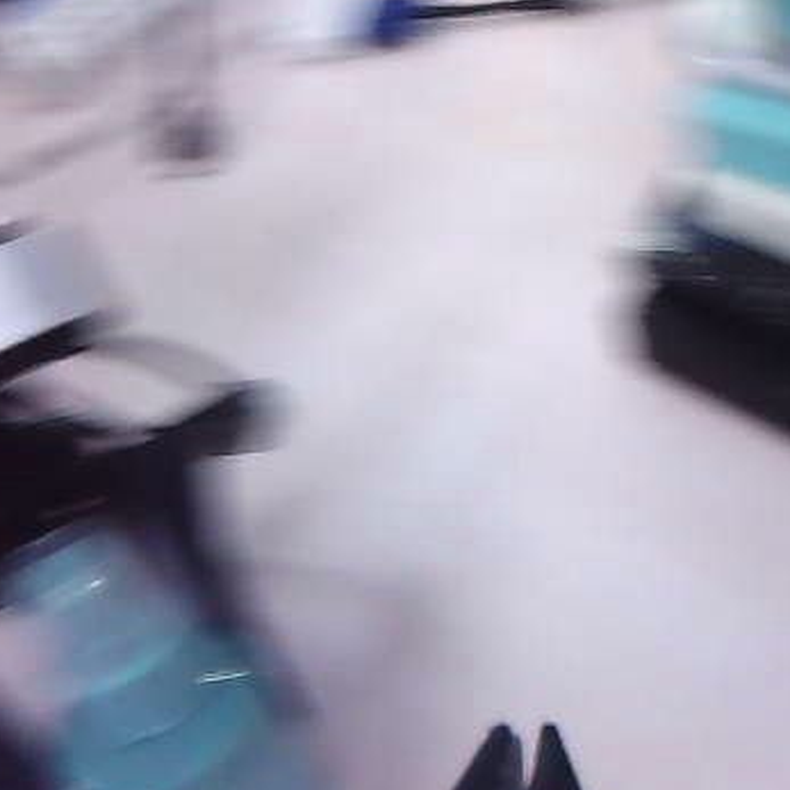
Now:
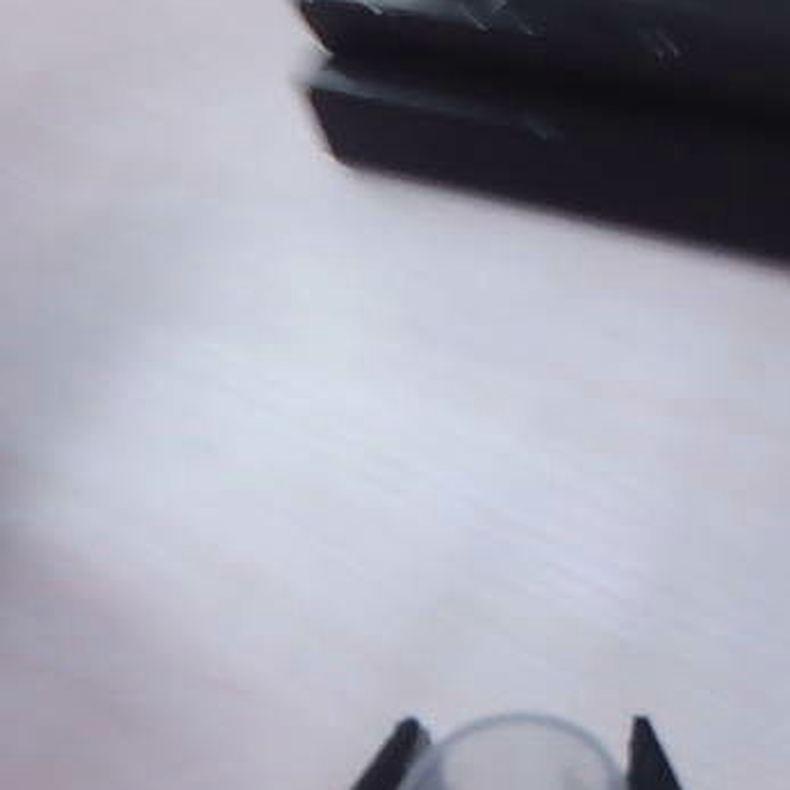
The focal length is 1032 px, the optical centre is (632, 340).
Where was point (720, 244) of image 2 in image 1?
out of view
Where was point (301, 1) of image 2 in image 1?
[638, 261]
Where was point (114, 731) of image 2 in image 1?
hidden
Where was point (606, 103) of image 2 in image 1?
out of view
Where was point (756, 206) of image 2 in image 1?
out of view
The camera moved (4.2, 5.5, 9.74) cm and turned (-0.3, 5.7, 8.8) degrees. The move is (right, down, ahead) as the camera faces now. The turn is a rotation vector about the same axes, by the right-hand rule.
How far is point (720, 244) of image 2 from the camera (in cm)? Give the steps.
Match in image 1: out of view, so can't triangulate
Estimated depth ≈ 22.7 cm
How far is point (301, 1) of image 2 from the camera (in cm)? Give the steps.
Match in image 1: (638, 261)
Lens distortion: small
Without the rotation = (638, 261) rotated by (0.3, -5.7, -8.8) degrees = (523, 263)
Parallax in y = 263 − 1 = 262 px
Pixels from centre = 263 − 340 = -77 px
Depth = (focal length × move down − pixels from centre × move ahead) / parallax = (1032 × 5.5 − (-77) × 9.74) / 262 = (5676 − (-749.98)) / 262 = 6425.98 / 262 = 24.5 cm
